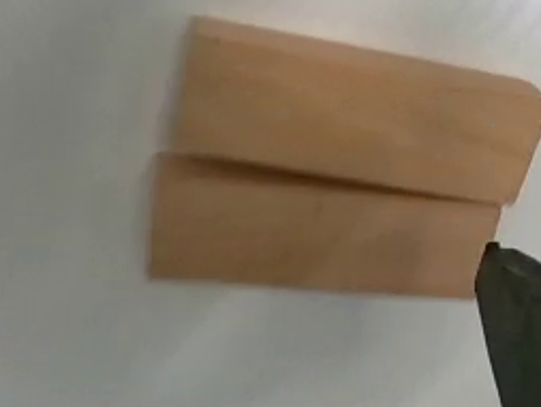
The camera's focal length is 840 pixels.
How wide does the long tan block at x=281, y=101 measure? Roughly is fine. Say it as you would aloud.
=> One inch
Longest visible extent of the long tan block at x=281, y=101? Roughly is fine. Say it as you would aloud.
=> Three inches
